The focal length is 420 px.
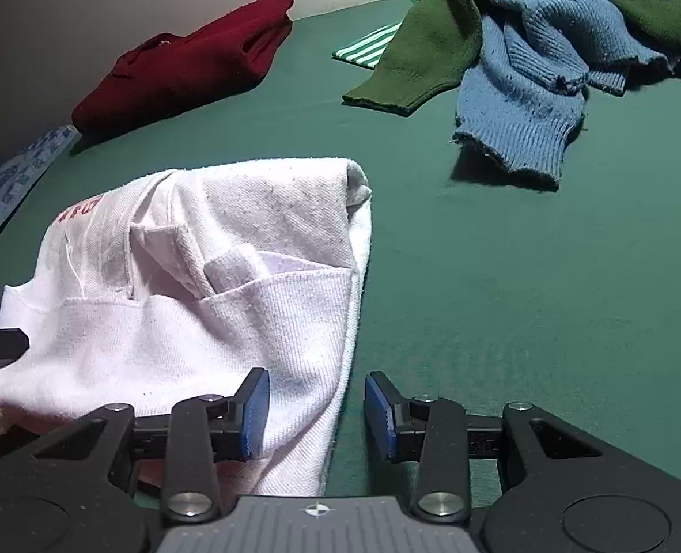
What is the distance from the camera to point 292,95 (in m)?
0.38

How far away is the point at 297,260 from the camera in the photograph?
18.7cm

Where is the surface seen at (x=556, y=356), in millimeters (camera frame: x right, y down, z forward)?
(90, 33, 162)

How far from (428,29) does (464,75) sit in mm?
71

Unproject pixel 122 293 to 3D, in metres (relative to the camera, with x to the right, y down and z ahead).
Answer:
(-0.117, 0.009, 0.211)

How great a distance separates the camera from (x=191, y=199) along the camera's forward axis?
21.2 centimetres

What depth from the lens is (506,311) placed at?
0.18 m

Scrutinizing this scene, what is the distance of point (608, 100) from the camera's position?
249mm

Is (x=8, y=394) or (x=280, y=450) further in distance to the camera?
(x=8, y=394)

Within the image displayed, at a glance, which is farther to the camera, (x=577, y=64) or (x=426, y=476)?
(x=577, y=64)

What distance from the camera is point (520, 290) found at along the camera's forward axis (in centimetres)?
18.6

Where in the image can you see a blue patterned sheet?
(5, 188)

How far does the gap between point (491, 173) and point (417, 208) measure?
0.167ft

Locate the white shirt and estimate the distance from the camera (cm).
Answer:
[207,303], 18.4 cm

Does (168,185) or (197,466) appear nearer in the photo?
(197,466)

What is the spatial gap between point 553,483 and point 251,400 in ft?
0.26

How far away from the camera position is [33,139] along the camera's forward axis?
0.76 meters

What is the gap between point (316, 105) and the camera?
348mm

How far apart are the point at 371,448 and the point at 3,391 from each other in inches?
7.86
